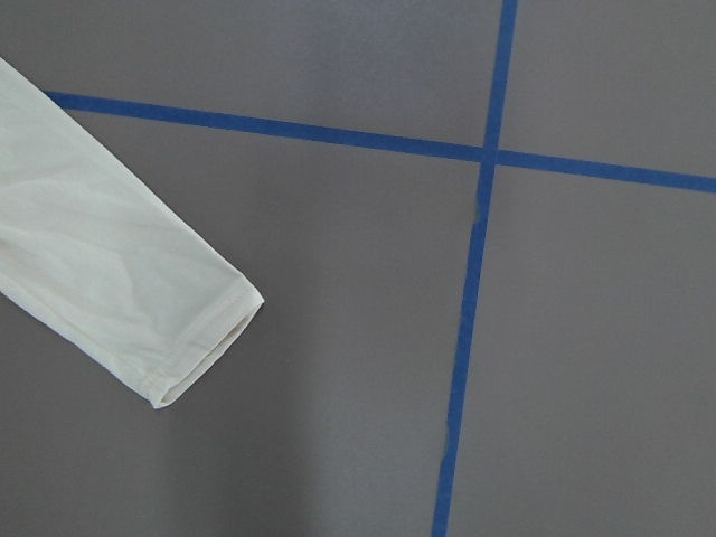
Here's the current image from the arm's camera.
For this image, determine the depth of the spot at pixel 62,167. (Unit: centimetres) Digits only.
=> 33.5
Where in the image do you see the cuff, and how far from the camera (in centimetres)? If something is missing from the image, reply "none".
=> 191,348, 33.1cm
